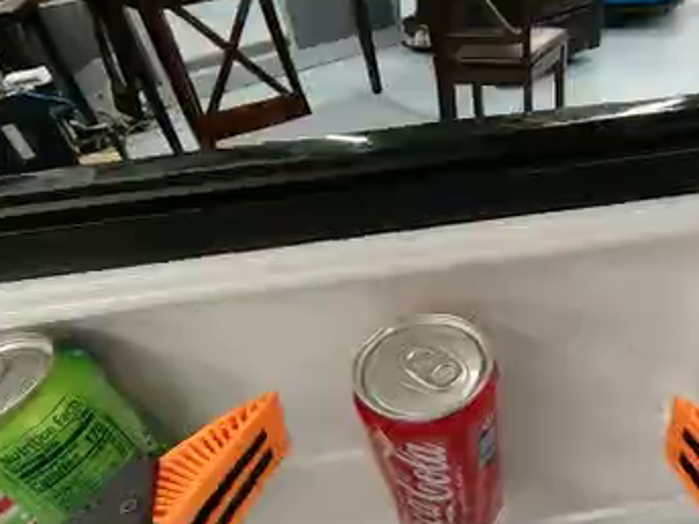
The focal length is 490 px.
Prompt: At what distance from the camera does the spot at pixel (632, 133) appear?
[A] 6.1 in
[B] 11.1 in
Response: [A]

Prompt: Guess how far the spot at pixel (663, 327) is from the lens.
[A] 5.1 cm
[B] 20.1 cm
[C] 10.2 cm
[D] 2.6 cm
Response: [B]

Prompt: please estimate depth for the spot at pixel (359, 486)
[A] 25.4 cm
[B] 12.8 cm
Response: [A]

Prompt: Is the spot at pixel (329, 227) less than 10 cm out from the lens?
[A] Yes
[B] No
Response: [B]

